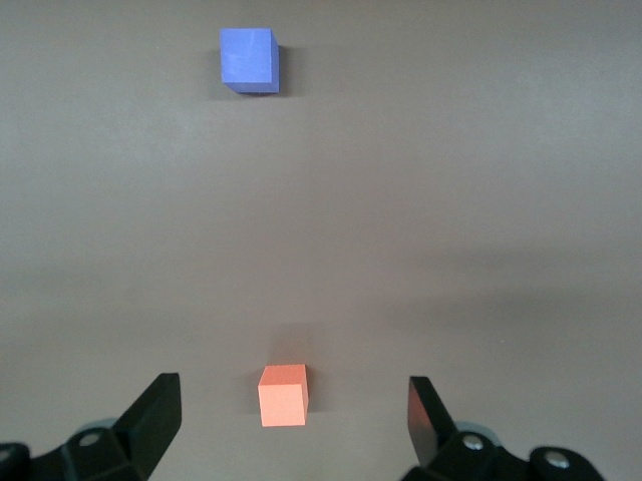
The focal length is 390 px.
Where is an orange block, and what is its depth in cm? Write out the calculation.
Position in the image: (283, 394)
Edges: (283, 365), (283, 426)
Size in pixels = 426 − 365 = 61 px
Physical size ≈ 8.3 cm
Distance = focal length × physical size / size in pixels = 390 × 8.3 / 61 = 53.1 cm
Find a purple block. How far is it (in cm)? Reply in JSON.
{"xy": [248, 58], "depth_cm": 44.7}
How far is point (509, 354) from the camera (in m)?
0.57
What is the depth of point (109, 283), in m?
0.56
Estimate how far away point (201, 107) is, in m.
0.52
